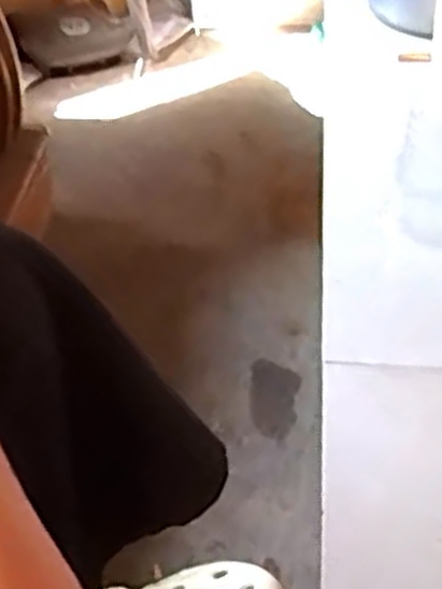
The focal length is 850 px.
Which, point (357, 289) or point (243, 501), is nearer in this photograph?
point (357, 289)

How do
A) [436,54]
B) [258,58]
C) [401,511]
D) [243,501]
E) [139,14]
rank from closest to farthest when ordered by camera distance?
1. [401,511]
2. [436,54]
3. [243,501]
4. [139,14]
5. [258,58]

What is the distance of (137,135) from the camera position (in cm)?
144.1

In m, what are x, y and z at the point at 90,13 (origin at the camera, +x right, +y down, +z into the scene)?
(-0.243, -0.530, 1.624)

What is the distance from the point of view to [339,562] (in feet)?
1.148

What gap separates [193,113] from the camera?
148.8 cm

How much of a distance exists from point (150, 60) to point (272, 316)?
757 millimetres

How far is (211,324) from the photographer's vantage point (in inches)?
43.41

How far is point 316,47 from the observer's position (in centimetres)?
172.9

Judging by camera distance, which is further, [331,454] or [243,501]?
[243,501]

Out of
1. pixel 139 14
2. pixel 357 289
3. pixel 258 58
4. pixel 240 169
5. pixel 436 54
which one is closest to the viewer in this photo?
pixel 357 289

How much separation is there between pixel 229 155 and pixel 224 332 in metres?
0.430

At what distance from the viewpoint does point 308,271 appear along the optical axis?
1177mm

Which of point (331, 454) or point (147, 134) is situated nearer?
point (331, 454)

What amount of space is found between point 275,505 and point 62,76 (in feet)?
3.283

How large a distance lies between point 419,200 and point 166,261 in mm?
657

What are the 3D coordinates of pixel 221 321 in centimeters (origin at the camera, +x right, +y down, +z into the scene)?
(0.1, 3.6, 110.7)

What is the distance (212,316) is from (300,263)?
161 mm

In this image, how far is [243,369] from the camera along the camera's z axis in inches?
41.15

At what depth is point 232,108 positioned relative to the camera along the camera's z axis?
1.498 meters

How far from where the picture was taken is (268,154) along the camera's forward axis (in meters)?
1.425

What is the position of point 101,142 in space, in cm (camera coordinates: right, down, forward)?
(-19.6, -25.2, 142.3)

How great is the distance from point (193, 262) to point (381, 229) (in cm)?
63.7
